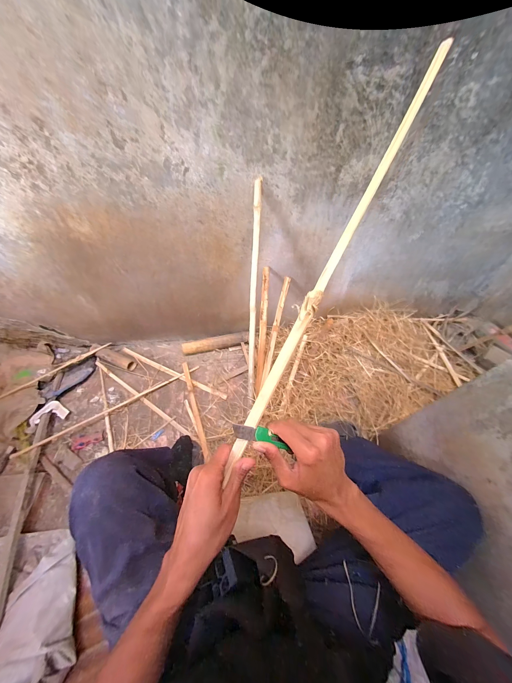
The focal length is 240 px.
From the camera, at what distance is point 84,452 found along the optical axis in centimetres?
93.0

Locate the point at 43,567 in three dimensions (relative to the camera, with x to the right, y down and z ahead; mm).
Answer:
(-634, 675, 705)

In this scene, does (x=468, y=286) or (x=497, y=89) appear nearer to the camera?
(x=497, y=89)

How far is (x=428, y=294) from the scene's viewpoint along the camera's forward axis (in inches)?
42.84

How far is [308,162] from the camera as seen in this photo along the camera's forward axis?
644 mm

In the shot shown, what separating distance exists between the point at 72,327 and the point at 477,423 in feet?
4.83

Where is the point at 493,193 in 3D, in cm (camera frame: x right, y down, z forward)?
(76.0, -47.4, 75.4)

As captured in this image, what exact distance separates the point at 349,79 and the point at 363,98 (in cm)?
5.6

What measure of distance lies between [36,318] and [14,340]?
0.26 m

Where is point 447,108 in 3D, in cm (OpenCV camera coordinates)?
(45.6, -55.6, 56.2)

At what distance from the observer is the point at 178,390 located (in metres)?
1.08

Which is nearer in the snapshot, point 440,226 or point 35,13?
point 35,13

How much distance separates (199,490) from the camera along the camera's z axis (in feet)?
0.95

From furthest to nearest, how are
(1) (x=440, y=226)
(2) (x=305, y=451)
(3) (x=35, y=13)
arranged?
1. (1) (x=440, y=226)
2. (3) (x=35, y=13)
3. (2) (x=305, y=451)

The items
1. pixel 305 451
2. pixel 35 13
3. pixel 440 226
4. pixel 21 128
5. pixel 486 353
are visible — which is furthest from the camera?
pixel 486 353

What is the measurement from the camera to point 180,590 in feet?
0.84

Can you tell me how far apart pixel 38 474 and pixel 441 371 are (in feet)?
5.41

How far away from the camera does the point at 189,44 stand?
1.518 ft

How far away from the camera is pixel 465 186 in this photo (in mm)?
727

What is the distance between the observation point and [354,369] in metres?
1.07

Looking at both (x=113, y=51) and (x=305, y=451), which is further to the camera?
(x=113, y=51)

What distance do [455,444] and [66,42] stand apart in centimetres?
113.8

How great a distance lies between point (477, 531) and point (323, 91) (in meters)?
0.98
